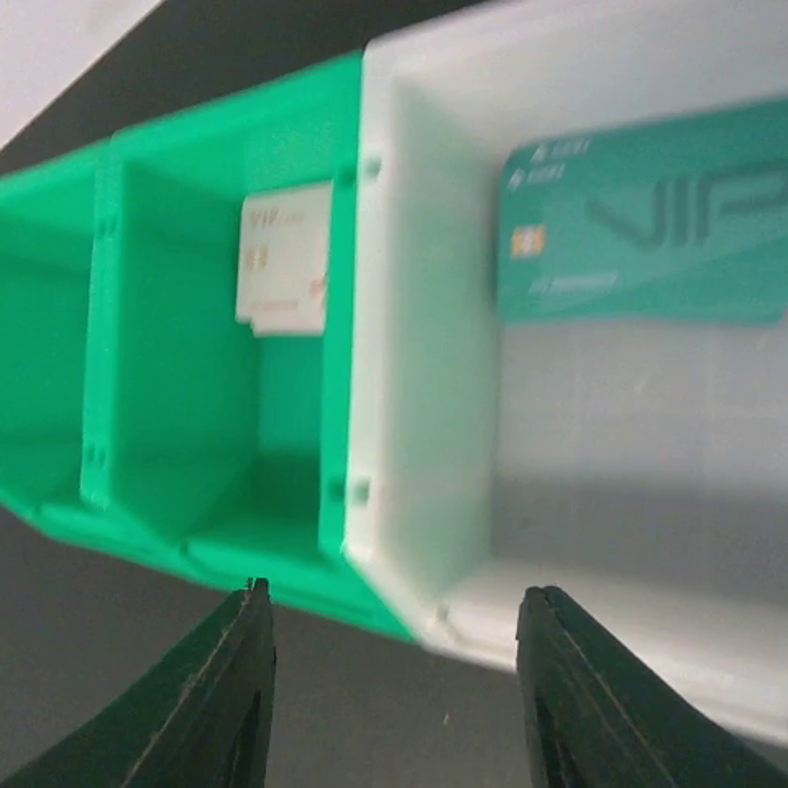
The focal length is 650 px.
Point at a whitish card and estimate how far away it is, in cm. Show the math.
Location: (288, 265)
Endpoints: (279, 335), (287, 189)
Span in pixels = √((287 − 279)² + (335 − 189)²) = 146 px
Real span ≈ 6.2 cm
Distance = focal length × real span / span in pixels = 650 × 6.2 / 146 = 27.6 cm
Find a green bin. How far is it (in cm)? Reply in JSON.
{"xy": [25, 329], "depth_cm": 33.0}
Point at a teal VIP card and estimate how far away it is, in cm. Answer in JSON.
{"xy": [664, 230], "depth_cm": 19.0}
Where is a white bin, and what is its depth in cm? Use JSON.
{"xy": [598, 511], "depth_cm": 21.2}
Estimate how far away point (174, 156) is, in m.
0.237
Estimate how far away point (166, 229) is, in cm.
25.6
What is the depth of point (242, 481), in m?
0.293
